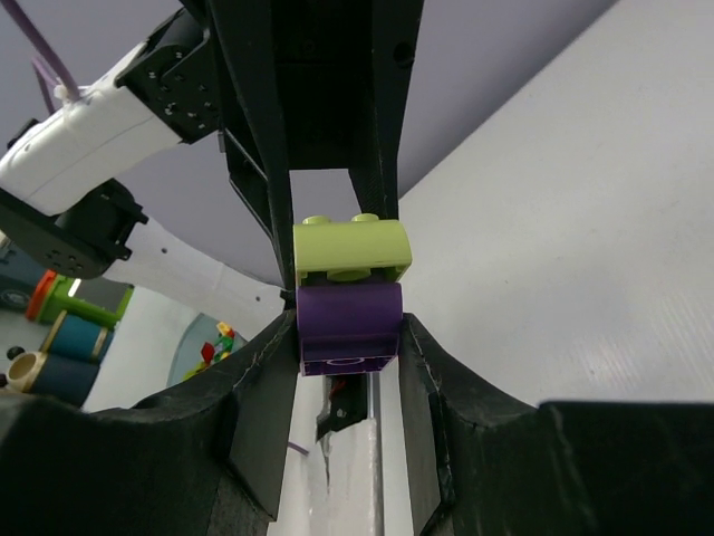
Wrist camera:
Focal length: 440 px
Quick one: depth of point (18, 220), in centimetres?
37.8
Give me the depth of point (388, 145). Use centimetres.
15.7
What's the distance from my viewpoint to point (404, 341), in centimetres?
12.1
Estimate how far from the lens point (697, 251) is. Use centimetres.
32.4
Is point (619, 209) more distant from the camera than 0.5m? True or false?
False
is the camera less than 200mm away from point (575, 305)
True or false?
False
